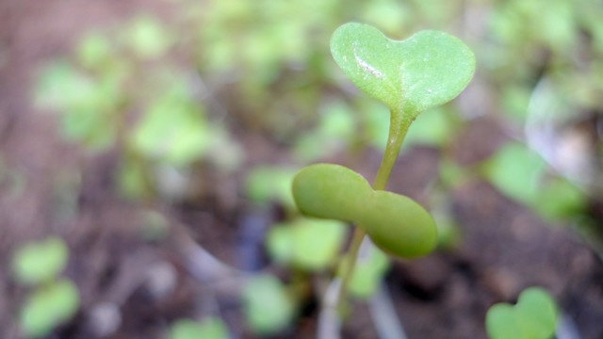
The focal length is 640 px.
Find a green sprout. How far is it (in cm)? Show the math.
Position in the image: (405, 100)
Edges: (343, 294), (415, 34)
Size in the image = √((415 - 343)² + (294 - 34)²) = 270 px
Real size ≈ 3.3 cm
Depth = focal length × real size / size in the image = 640 × 3.3 / 270 = 7.8 cm
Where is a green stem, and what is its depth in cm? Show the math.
Position in the image: (378, 185)
Edges: (338, 301), (402, 115)
Size in the image = √((402 - 338)² + (301 - 115)²) = 197 px
Real size ≈ 2.4 cm
Depth = focal length × real size / size in the image = 640 × 2.4 / 197 = 7.8 cm
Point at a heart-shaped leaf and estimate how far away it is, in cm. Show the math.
Position in the image: (404, 66)
Edges: (331, 51), (470, 79)
Size in the image = √((470 - 331)² + (79 - 51)²) = 142 px
Real size ≈ 1.7 cm
Depth = focal length × real size / size in the image = 640 × 1.7 / 142 = 7.7 cm
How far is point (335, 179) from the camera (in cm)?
7.8
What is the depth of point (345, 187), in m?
0.078
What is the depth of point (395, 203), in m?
0.078
